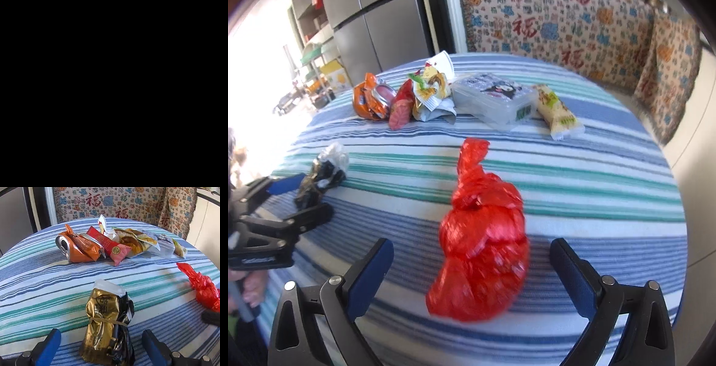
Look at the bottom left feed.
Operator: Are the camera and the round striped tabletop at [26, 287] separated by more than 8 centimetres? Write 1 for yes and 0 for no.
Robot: 1
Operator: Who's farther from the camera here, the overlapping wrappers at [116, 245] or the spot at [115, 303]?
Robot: the overlapping wrappers at [116, 245]
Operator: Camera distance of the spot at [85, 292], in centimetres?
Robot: approximately 14.4 centimetres
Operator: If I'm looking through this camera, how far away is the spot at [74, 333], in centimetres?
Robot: approximately 10.4 centimetres
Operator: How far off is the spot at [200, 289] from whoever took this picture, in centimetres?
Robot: approximately 15.0 centimetres
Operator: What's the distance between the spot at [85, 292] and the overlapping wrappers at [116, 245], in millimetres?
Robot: approximately 88 millimetres
